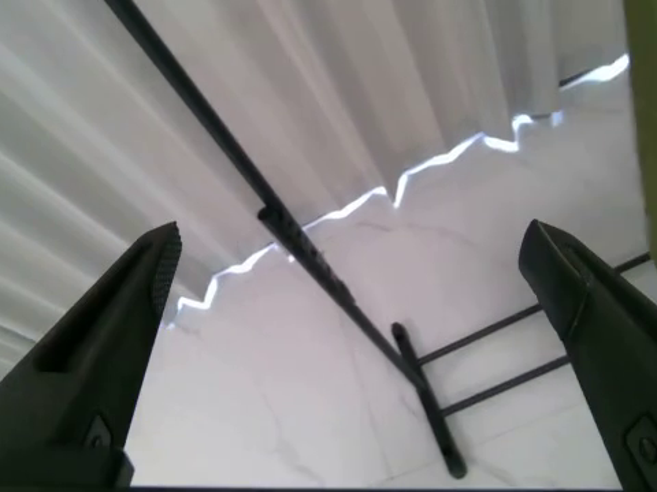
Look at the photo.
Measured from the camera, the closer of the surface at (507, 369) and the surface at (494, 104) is the surface at (507, 369).
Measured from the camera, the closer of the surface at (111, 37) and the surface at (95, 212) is the surface at (111, 37).
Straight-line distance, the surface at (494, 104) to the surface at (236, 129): 0.80 m.
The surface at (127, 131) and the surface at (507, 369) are 1.16 m apart.
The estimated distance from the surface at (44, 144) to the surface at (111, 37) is 0.35 m.
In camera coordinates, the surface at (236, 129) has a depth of 1.31 m.
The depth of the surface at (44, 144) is 1.15 m.
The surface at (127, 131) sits 1.20 m from the camera.
